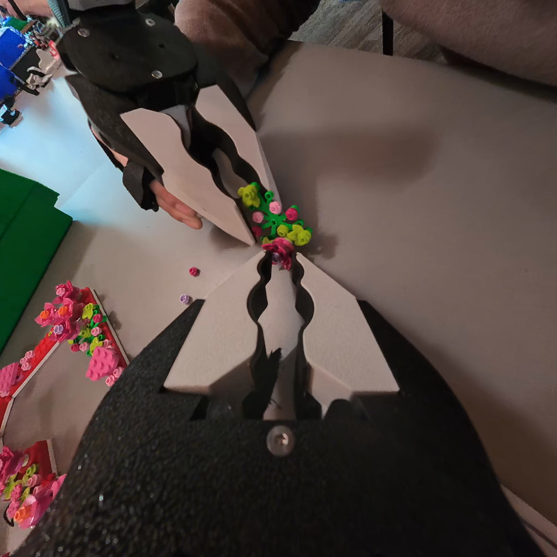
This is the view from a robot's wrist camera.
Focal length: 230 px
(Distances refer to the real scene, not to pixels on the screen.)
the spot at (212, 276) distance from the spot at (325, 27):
227.3 cm.
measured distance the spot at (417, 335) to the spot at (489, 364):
2.9 cm.
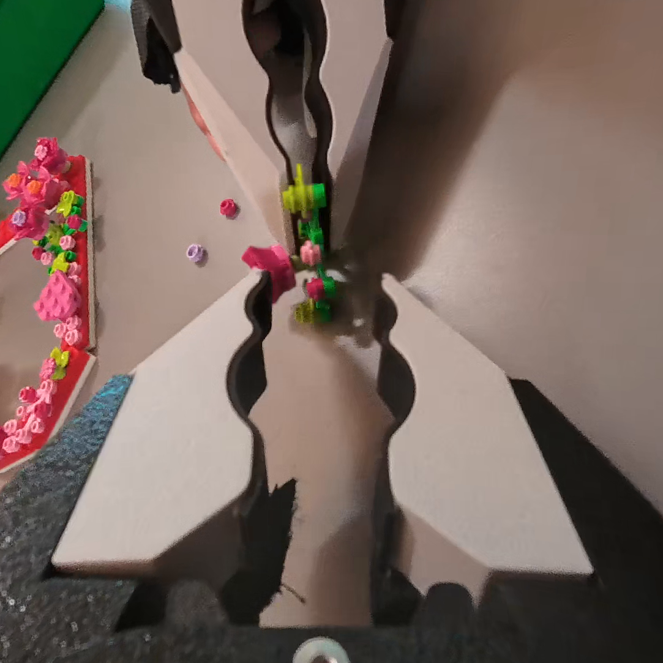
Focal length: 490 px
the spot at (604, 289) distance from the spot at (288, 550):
11.6 cm.
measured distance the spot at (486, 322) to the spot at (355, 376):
4.3 cm.
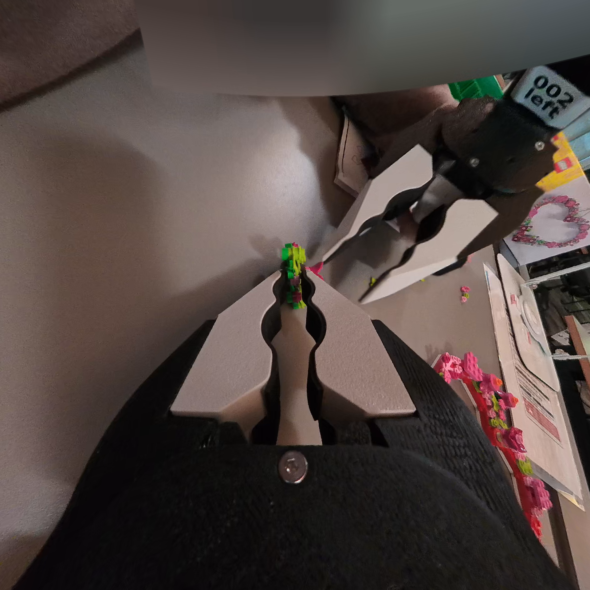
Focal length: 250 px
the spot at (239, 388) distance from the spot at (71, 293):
8.7 cm.
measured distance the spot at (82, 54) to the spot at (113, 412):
17.4 cm.
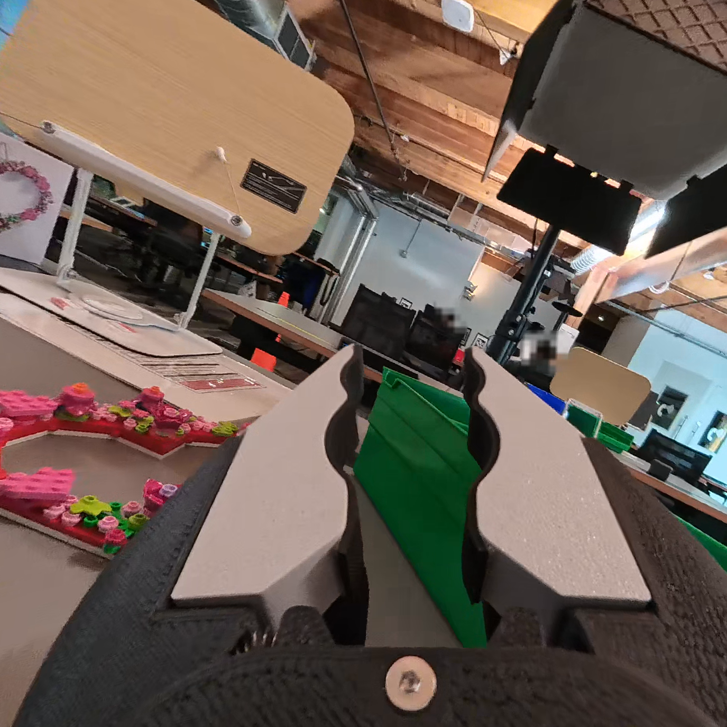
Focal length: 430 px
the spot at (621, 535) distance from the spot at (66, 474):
23.5 cm.
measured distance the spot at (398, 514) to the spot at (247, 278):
488.7 cm.
